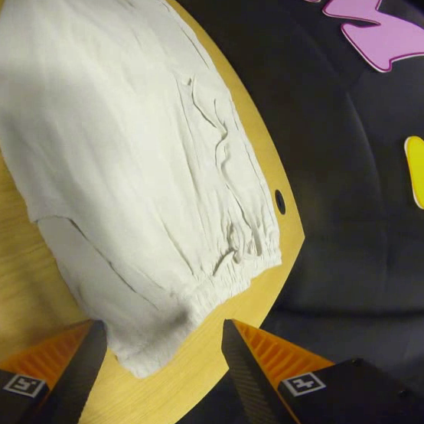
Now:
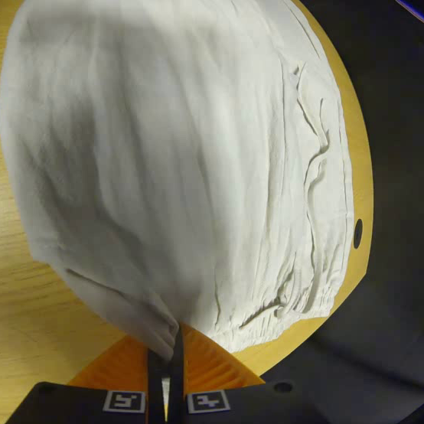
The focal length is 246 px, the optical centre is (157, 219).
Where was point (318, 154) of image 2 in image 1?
[220, 141]
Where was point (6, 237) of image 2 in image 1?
[9, 220]
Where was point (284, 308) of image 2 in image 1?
[238, 252]
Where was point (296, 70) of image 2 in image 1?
[189, 81]
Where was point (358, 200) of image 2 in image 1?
[269, 175]
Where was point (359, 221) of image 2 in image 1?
[277, 191]
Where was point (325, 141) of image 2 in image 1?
[224, 130]
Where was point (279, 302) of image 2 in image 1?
[233, 249]
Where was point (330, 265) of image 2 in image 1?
[262, 222]
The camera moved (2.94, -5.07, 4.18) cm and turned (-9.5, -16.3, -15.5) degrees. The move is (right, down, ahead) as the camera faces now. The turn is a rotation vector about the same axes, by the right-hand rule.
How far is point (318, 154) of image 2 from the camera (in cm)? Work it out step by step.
Match in image 1: (220, 141)
Lens distortion: too large to triangulate
Estimated depth ~ 21.4 cm
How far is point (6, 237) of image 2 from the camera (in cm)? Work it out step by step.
Match in image 1: (9, 220)
Lens distortion: too large to triangulate
Estimated depth ~ 10.4 cm
